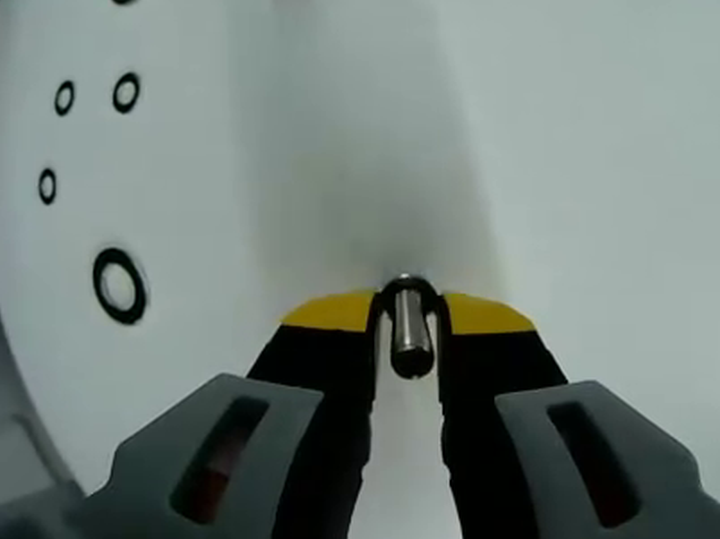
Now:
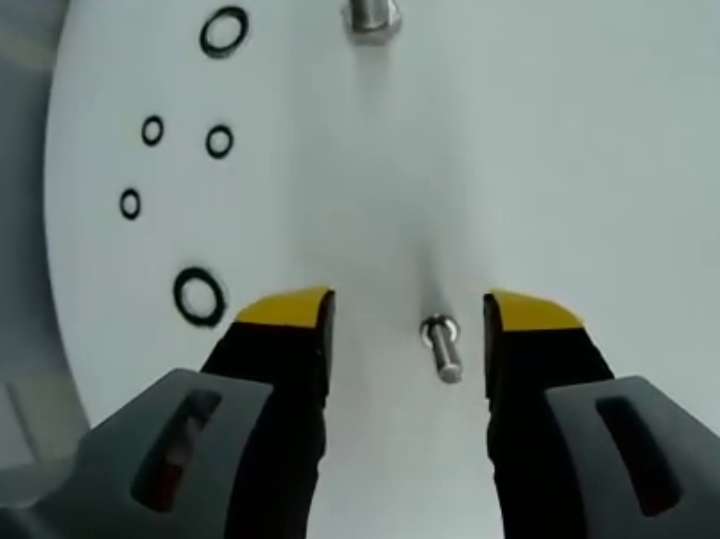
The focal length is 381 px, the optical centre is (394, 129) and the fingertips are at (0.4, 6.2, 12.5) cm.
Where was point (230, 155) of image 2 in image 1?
[137, 106]
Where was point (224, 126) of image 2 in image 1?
[131, 73]
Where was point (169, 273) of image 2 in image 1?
[87, 260]
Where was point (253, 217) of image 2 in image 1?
[165, 175]
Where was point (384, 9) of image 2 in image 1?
out of view
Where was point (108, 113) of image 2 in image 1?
[26, 92]
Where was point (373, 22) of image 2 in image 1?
out of view
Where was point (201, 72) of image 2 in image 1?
[111, 23]
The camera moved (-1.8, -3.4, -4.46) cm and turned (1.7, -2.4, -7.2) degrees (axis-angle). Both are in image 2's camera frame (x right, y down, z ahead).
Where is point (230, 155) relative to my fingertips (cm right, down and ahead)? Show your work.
Match in image 1: (137, 106)
Lens distortion: too large to triangulate
Depth by eye: about 19.2 cm
Right of the camera: about -8.8 cm
Down from the camera: about 1.4 cm
Offset = (right, down, depth) - fingertips = (-8.8, 1.4, 19.2) - (0.4, 6.2, 12.5) = (-9.2, -4.8, 6.7) cm
Between the fingers? no
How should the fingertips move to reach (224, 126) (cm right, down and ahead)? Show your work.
Match in image 1: (131, 73)
Lens distortion: too large to triangulate
Depth by eye: about 19.5 cm
Right of the camera: about -9.3 cm
Down from the camera: about -0.2 cm
Offset = (right, down, depth) - fingertips = (-9.3, -0.2, 19.5) - (0.4, 6.2, 12.5) = (-9.7, -6.4, 7.0) cm
Between the fingers? no
